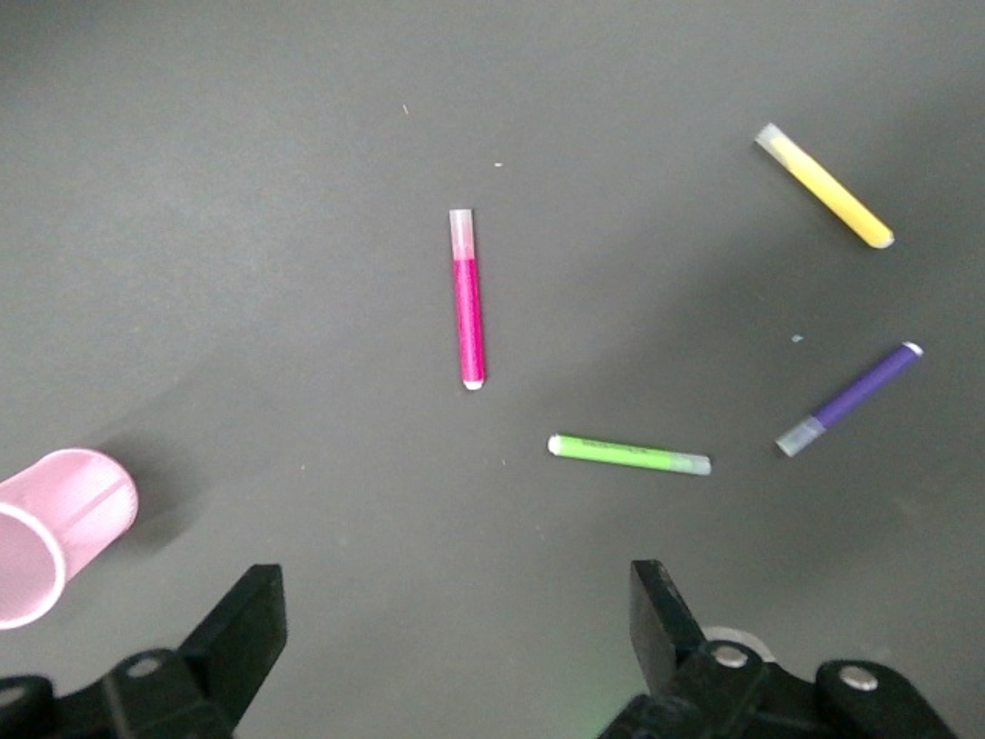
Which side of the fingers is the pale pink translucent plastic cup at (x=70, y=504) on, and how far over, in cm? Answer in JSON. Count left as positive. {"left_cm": 28.1}
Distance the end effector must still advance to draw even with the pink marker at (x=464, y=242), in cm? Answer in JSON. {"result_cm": 28.2}
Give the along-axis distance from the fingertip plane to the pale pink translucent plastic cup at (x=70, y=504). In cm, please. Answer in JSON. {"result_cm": 23.4}
